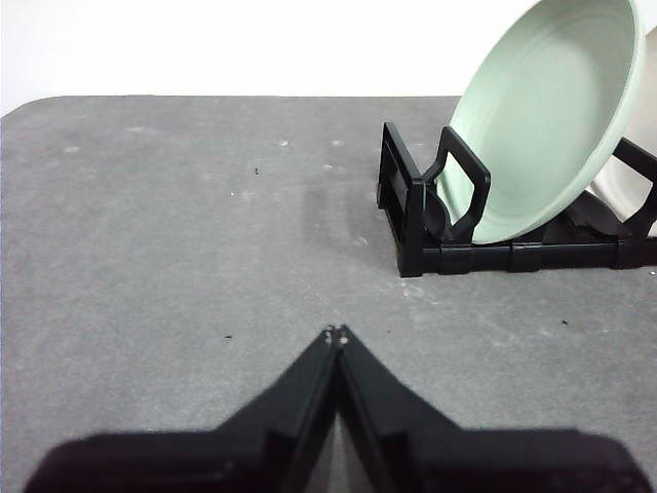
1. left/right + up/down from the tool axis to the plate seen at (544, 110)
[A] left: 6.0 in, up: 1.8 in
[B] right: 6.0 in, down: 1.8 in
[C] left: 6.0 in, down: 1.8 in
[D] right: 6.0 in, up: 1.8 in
D
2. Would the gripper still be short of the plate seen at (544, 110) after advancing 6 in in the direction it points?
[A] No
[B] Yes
B
